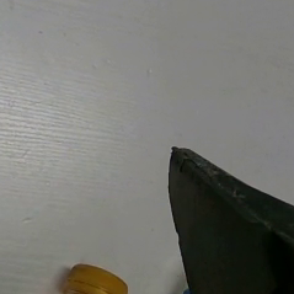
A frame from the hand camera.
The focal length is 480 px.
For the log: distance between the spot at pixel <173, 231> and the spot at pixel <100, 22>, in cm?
~16.7 centimeters
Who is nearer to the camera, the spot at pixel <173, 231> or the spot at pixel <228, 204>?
The spot at pixel <228, 204>
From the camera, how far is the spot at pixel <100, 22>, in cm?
~36.9 centimeters
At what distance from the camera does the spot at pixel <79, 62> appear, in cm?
~35.8 centimeters
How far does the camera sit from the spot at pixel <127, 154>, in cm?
~36.6 centimeters
